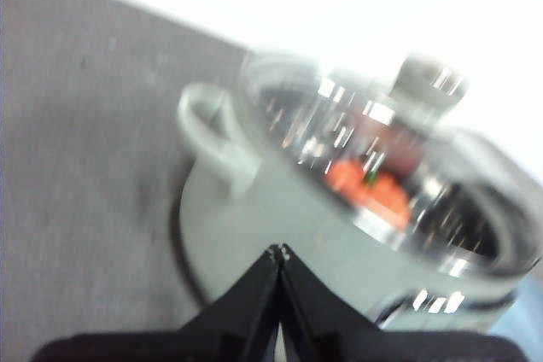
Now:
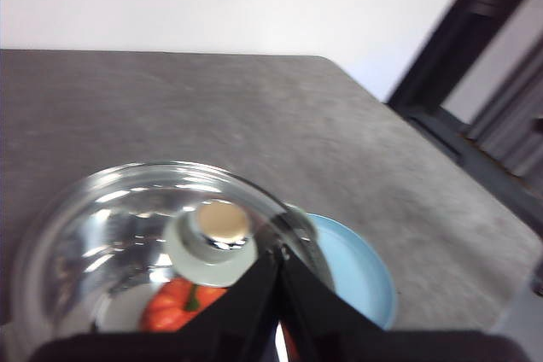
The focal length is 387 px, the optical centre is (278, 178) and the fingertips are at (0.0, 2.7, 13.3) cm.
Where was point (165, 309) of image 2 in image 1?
[345, 171]
